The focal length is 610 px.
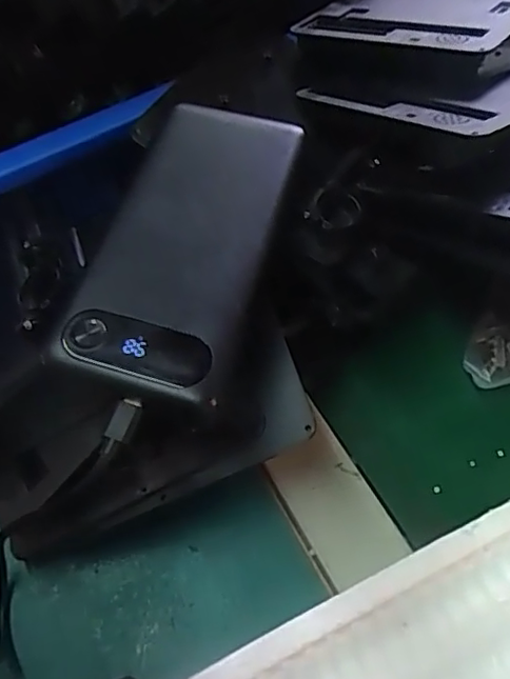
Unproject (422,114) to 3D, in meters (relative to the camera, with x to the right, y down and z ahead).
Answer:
(0.074, -0.100, 0.270)

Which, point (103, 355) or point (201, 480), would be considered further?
point (201, 480)

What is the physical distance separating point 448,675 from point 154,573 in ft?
0.423

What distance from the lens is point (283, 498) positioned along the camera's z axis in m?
0.295

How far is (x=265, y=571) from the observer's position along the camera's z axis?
0.284 metres

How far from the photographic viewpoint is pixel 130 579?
0.929 ft

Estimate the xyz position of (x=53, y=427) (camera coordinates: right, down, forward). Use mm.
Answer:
(-91, 40, 274)

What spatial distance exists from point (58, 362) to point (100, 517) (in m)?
0.081

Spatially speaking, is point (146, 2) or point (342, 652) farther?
point (146, 2)

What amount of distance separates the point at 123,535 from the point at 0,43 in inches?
9.84

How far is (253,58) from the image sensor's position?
1.133ft

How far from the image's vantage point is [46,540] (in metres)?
0.278

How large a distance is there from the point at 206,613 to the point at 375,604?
80 millimetres

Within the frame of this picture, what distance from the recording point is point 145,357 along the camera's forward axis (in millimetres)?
227

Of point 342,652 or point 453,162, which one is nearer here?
point 342,652

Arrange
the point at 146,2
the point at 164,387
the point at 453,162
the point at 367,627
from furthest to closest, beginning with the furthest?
the point at 146,2 → the point at 453,162 → the point at 367,627 → the point at 164,387

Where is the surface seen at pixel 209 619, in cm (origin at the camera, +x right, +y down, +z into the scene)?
(-2.0, 12.3, 27.5)

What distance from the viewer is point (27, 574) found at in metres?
0.282

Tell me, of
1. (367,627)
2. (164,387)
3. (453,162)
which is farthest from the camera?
(453,162)

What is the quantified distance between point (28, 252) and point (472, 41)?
235 mm

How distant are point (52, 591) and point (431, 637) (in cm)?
16.5

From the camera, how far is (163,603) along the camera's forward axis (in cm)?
27.8

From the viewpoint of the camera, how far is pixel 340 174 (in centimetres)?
31.2
